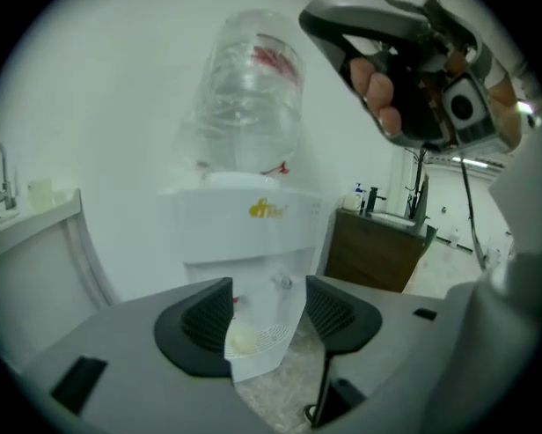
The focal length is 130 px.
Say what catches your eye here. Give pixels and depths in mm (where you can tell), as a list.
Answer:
- dark wooden cabinet (384,253): 525 mm
- cup (243,338)

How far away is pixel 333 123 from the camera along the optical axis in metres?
0.559

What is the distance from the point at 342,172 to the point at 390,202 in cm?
99.3

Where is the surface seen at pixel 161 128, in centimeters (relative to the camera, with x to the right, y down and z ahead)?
(-31.6, -25.6, 27.6)

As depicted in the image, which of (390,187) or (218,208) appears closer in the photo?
(218,208)

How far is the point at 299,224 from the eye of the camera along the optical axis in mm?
236

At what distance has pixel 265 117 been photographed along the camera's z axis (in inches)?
8.08

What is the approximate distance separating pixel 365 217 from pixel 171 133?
34.88 inches

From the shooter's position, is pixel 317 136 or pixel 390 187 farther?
pixel 390 187

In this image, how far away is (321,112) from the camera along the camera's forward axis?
507 millimetres

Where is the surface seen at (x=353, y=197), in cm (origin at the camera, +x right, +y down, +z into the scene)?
(47.7, -11.2, 69.7)

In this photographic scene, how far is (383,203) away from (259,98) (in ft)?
4.915

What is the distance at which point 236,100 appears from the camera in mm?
173

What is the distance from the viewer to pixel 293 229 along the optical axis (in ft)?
0.765

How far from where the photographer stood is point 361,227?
631 millimetres

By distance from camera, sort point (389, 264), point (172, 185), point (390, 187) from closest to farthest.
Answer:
point (172, 185)
point (389, 264)
point (390, 187)

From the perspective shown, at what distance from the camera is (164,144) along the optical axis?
11.42 inches

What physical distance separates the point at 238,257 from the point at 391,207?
1.646m
